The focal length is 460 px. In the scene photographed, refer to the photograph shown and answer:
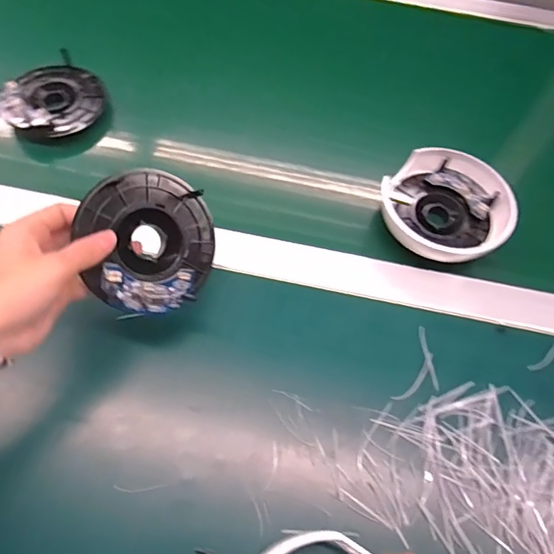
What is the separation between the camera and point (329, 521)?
32.3 centimetres

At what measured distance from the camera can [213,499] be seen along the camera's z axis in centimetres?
32.3

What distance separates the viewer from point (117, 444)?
0.338m

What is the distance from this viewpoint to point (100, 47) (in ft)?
2.894

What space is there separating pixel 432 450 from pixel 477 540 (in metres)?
0.063

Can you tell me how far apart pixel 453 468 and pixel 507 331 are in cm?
13.0

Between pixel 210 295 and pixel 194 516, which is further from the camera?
pixel 210 295

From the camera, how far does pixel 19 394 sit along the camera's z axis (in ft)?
1.129

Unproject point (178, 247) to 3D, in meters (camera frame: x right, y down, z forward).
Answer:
(-0.074, -0.023, 0.350)

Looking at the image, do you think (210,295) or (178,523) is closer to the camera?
(178,523)

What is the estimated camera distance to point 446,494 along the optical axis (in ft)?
1.109

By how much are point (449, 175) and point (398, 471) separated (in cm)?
27.5

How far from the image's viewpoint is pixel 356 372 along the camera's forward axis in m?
0.364

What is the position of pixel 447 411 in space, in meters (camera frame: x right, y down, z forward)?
(0.133, 0.105, 0.361)

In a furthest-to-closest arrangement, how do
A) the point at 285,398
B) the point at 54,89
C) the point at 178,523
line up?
the point at 54,89 > the point at 285,398 > the point at 178,523

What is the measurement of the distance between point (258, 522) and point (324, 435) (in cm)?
7.5

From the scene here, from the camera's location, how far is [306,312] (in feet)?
1.224

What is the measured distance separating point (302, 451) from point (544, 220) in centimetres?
70.9

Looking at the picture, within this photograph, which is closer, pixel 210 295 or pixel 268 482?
pixel 268 482

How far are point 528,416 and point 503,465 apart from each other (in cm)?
4.6

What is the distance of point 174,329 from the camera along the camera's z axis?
0.378 meters

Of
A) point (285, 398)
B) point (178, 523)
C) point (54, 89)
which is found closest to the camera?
point (178, 523)

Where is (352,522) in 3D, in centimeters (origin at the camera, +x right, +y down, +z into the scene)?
(5.2, 17.1, 32.4)
